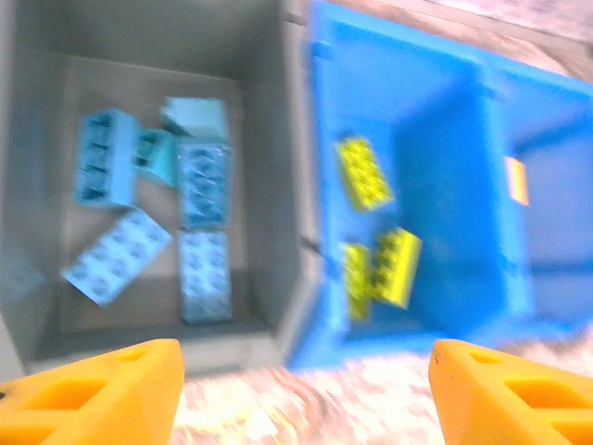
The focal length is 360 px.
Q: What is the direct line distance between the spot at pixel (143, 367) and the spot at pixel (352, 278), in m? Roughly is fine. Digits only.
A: 0.26
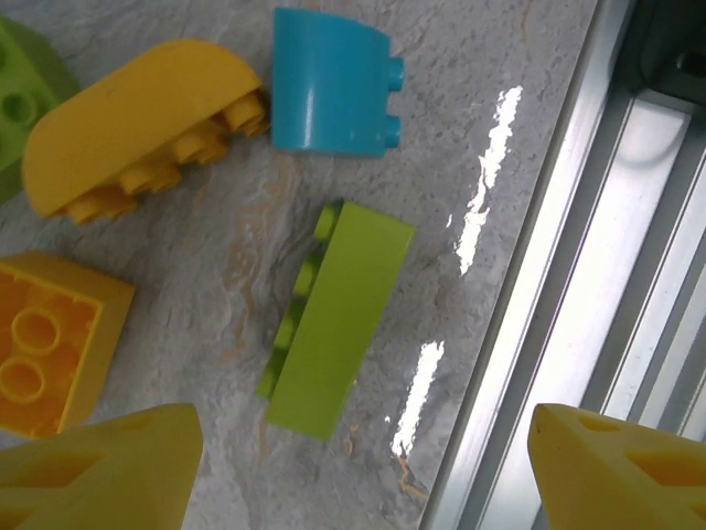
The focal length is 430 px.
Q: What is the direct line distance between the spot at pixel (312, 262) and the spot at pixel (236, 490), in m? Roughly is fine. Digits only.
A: 0.10
